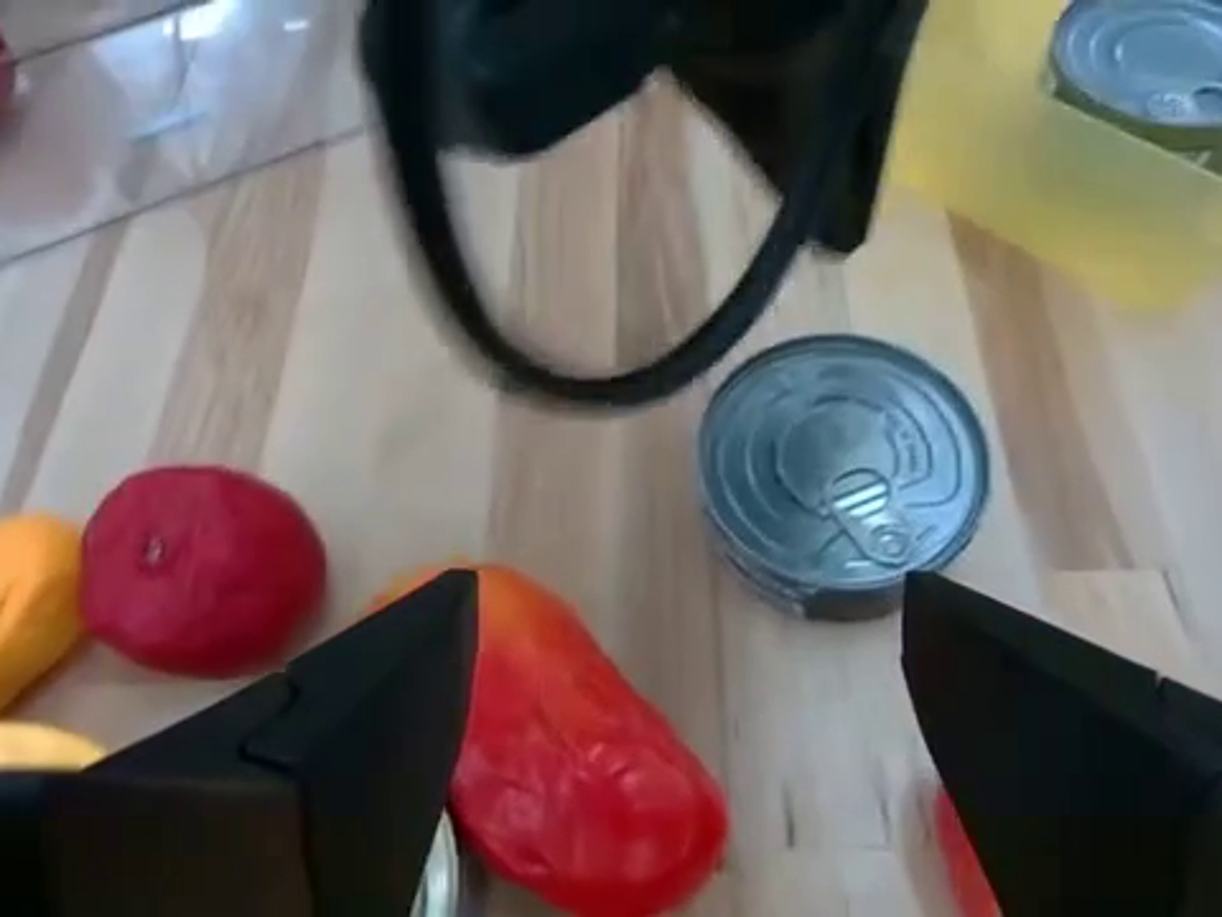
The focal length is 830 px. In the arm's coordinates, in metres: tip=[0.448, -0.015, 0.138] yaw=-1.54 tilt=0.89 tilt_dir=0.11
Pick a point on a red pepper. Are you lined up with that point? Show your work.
Red pepper: pixel (591, 816)
Where the gripper would land, going straight down: (700, 762)
Offset right in the picture ≈ -0.025 m
Offset up in the picture ≈ -0.013 m
Picture right, in the arm's axes = (cos(yaw), sin(yaw)) = (cos(-1.54), sin(-1.54)) = (0.031, -1.000)
Picture up, in the arm's axes = (-sin(yaw), cos(yaw)) = (1.000, 0.031)
Move = offset right · picture right + offset up · picture up = -0.025 · (0.031, -1.000) + (-0.013) · (1.000, 0.031) = (-0.014, 0.025) m
Target = tip + move = (0.448, -0.015) + (-0.014, 0.025) = (0.434, 0.010) m
Distance to move = √((-0.014)² + 0.025²) = 0.029 m
Lined up (within 0.02 m)? 0.029 ≥ 0.02, so no
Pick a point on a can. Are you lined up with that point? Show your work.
Can: pixel (841, 449)
Where the gripper would land, going straight down: (700, 762)
Offset right in the picture ≈ 0.046 m
Offset up in the picture ≈ 0.090 m
Picture right, in the arm's axes = (cos(yaw), sin(yaw)) = (cos(-1.54), sin(-1.54)) = (0.031, -1.000)
Picture up, in the arm's axes = (-sin(yaw), cos(yaw)) = (1.000, 0.031)
Move = offset right · picture right + offset up · picture up = 0.046 · (0.031, -1.000) + 0.090 · (1.000, 0.031) = (0.091, -0.043) m
Target = tip + move = (0.448, -0.015) + (0.091, -0.043) = (0.539, -0.058) m
Distance to move = √(0.091² + (-0.043)²) = 0.101 m
Lined up (within 0.02 m)? 0.101 ≥ 0.02, so no
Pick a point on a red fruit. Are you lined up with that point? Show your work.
Red fruit: pixel (207, 569)
Where the gripper would land, going straight down: (700, 762)
Offset right in the picture ≈ -0.132 m
Offset up in the picture ≈ 0.051 m
Picture right, in the arm's axes = (cos(yaw), sin(yaw)) = (cos(-1.54), sin(-1.54)) = (0.031, -1.000)
Picture up, in the arm's axes = (-sin(yaw), cos(yaw)) = (1.000, 0.031)
Move = offset right · picture right + offset up · picture up = -0.132 · (0.031, -1.000) + 0.051 · (1.000, 0.031) = (0.047, 0.134) m
Target = tip + move = (0.448, -0.015) + (0.047, 0.134) = (0.495, 0.119) m
Distance to move = √(0.047² + 0.134²) = 0.142 m
Lined up (within 0.02 m)? 0.142 ≥ 0.02, so no
